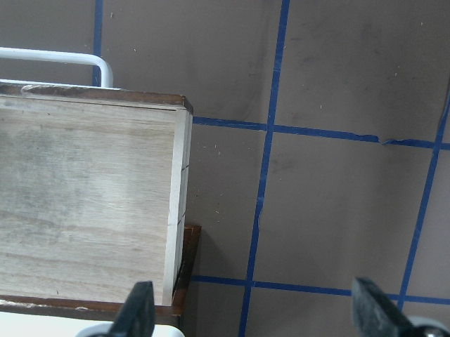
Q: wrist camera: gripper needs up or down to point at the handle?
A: Up
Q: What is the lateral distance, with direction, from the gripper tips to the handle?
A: Left: 8.6 inches
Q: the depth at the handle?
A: 12.0 inches
